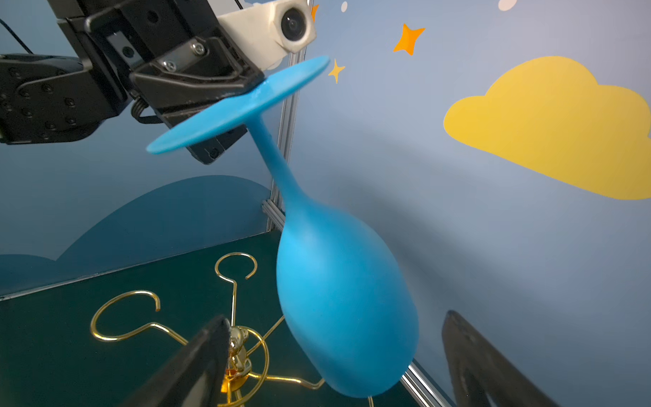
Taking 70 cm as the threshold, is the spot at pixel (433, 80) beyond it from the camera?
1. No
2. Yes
1.
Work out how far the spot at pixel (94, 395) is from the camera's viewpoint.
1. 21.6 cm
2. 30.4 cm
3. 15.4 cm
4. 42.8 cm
4.
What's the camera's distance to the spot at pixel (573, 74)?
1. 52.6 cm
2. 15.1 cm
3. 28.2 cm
3.
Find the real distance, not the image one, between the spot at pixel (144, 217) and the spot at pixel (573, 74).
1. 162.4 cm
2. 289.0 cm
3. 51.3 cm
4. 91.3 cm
4.
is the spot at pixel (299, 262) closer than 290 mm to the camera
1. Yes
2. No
1.
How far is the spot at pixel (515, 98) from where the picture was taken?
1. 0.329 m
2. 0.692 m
1.
